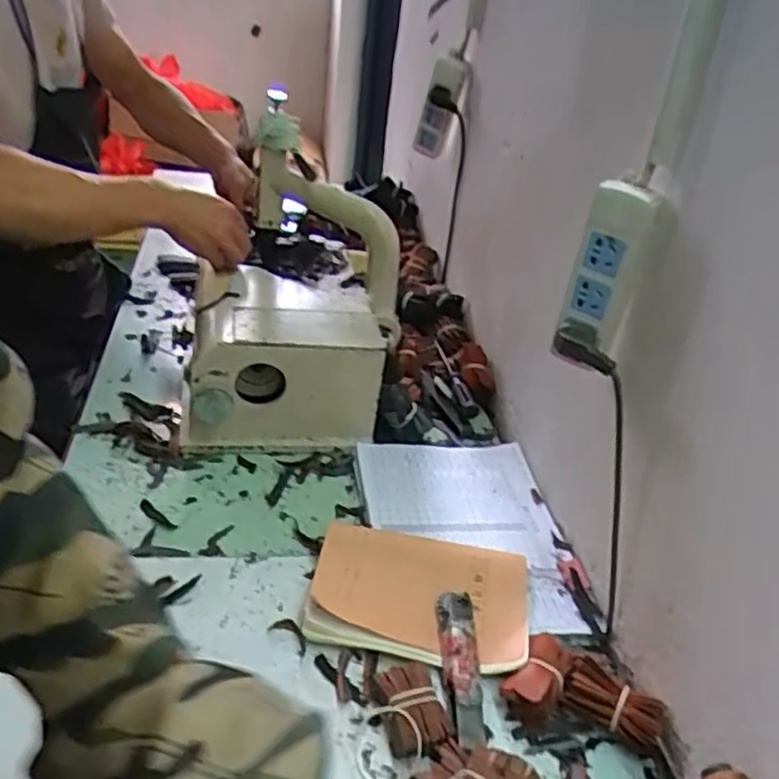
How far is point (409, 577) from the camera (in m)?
0.671
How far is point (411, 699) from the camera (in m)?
0.569
